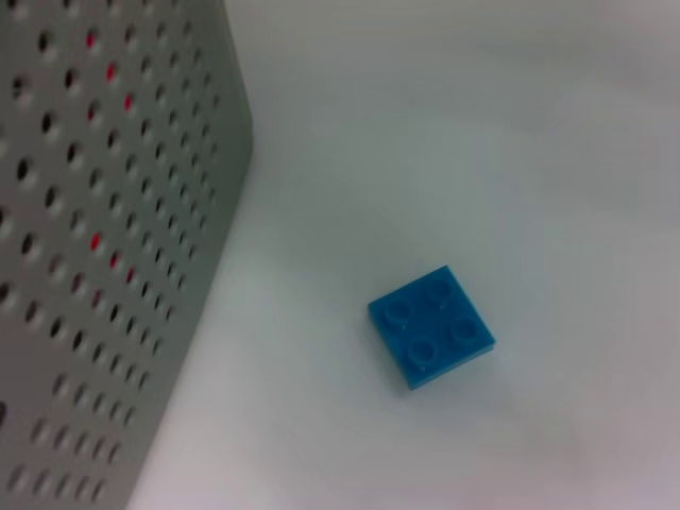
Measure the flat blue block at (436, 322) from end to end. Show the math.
Actual span ~ 3.2 cm
Edge pixels: (387, 348), (471, 305)
Span in the image = sqrt((471 - 387)**2 + (348 - 305)**2) = 94 px
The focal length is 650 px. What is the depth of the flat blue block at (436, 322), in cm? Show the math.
Distance = focal length * actual span / span in the image = 650 * 3.2 / 94 = 22.1 cm
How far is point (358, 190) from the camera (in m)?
0.251
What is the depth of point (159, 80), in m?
0.160
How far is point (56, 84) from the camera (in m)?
0.122
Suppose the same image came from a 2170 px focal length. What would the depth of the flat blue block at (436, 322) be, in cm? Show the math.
Distance = focal length * actual span / span in the image = 2170 * 3.2 / 94 = 73.9 cm
